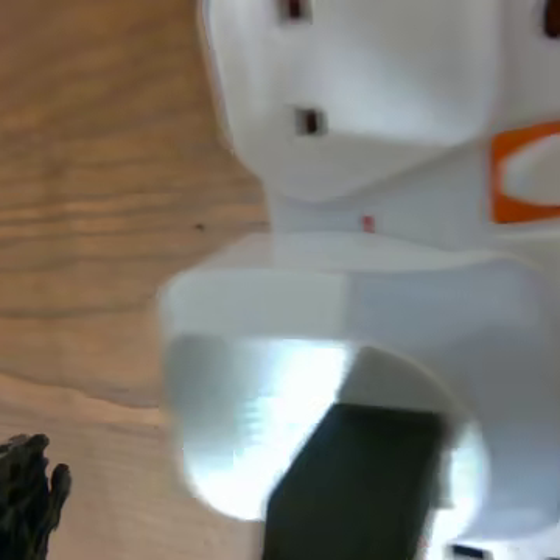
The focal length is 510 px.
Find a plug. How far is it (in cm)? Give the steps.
Location: (357, 80)
Edge pixels: (220, 101), (495, 101)
Size in the image = 495 - 220 = 275 px
Real size ≈ 4.7 cm
Distance = focal length × real size / size in the image = 510 × 4.7 / 275 = 8.7 cm
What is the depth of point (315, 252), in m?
0.086
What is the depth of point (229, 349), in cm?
7.7
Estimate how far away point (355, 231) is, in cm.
9.6
